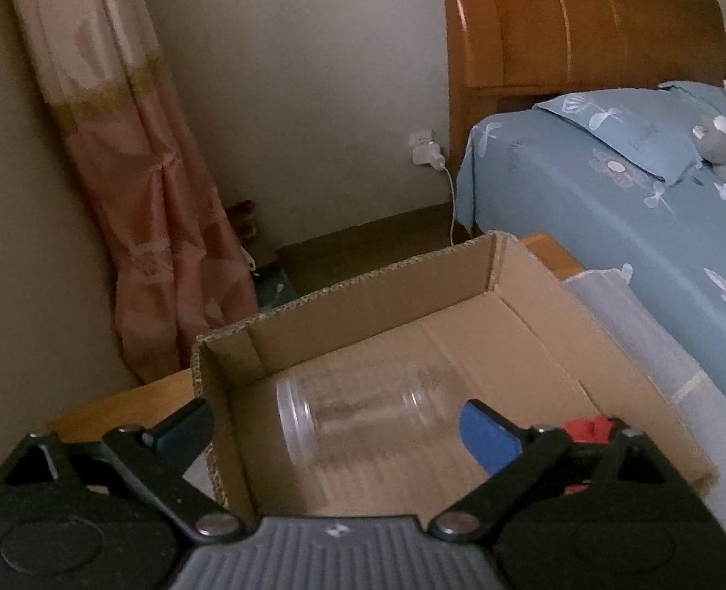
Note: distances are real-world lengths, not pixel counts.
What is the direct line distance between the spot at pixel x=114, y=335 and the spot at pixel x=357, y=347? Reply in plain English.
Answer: Best guess: 56.5 centimetres.
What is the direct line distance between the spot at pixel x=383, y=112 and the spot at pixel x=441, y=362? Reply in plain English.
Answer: Best guess: 96.3 centimetres.
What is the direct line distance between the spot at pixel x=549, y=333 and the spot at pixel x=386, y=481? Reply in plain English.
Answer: Best guess: 16.5 centimetres.
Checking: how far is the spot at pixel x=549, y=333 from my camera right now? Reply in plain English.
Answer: The depth is 29.3 centimetres.
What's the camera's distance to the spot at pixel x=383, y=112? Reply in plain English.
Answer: That's 108.2 centimetres.
